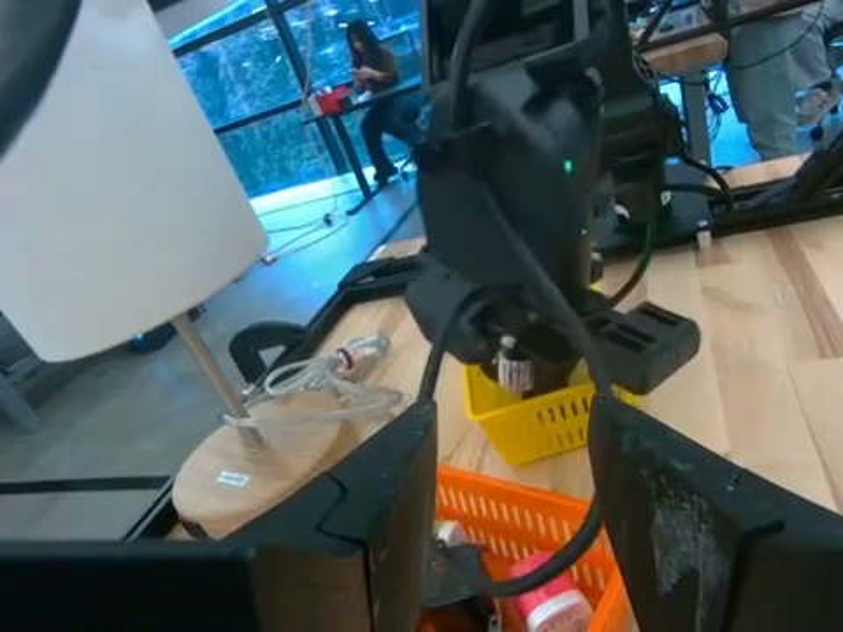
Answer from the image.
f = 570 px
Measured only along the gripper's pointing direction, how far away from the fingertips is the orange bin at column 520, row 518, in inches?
5.6 in
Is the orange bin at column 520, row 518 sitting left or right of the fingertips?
right
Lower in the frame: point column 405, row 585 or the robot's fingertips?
point column 405, row 585
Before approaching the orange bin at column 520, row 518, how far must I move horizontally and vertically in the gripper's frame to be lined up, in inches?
right: 0.6 in, down: 5.4 in
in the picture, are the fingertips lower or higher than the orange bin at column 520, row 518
higher
